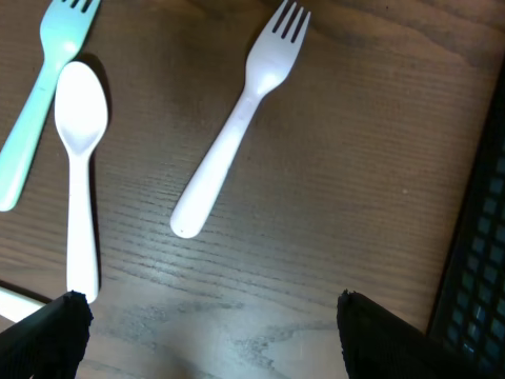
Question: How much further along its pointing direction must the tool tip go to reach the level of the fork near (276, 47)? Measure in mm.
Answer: 141 mm

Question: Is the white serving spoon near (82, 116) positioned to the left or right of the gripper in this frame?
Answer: left

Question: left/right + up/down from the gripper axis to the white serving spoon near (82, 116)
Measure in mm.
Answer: left: 77 mm / up: 21 mm

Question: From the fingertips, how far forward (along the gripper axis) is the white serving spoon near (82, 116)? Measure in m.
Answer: 0.14 m

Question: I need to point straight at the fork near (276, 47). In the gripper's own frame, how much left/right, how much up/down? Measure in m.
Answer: right: 0.04 m / up: 0.06 m

